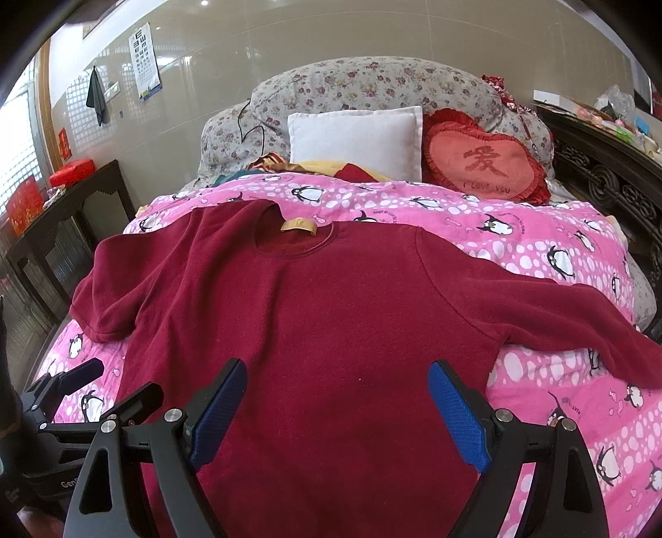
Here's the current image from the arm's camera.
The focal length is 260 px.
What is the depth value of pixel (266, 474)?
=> 139 mm
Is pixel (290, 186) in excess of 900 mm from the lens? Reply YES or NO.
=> NO
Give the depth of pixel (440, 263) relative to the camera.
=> 240 mm
